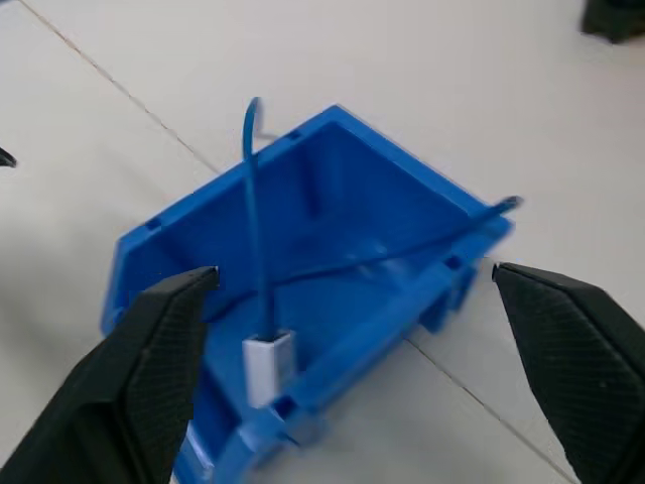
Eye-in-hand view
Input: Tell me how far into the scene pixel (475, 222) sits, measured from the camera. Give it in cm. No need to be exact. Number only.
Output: 16
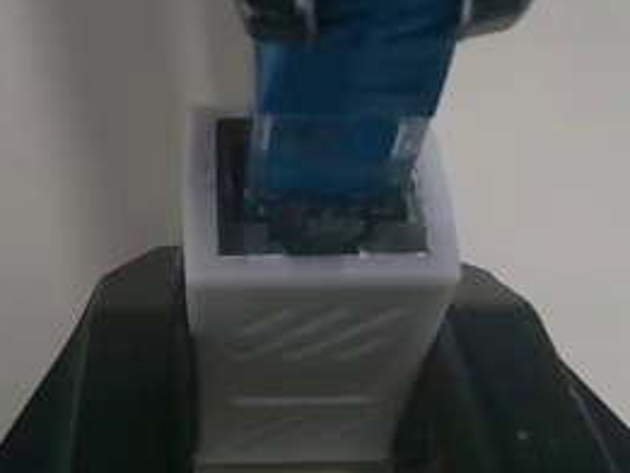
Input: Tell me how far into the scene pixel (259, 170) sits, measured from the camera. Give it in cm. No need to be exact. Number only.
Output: 7
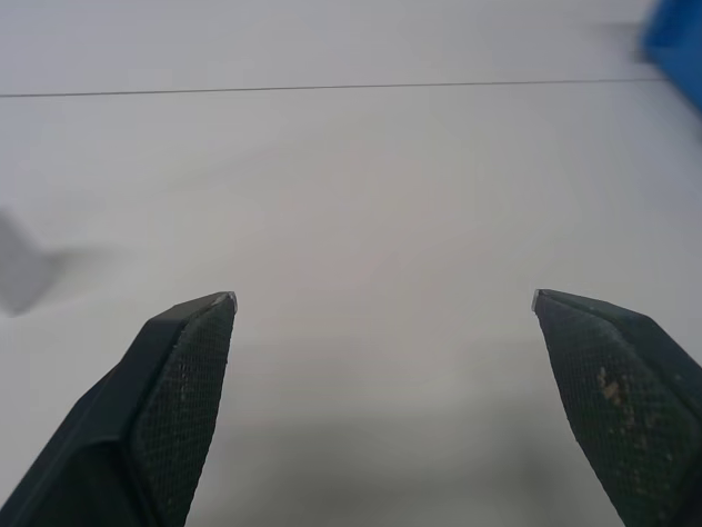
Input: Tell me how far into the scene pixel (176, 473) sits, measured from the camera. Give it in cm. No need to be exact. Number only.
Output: 7
